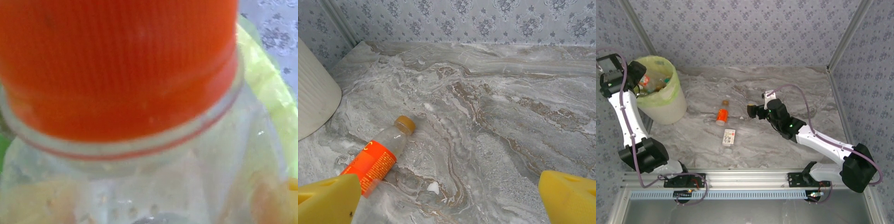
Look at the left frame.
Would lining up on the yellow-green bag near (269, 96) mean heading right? yes
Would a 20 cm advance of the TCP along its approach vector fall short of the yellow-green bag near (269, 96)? no
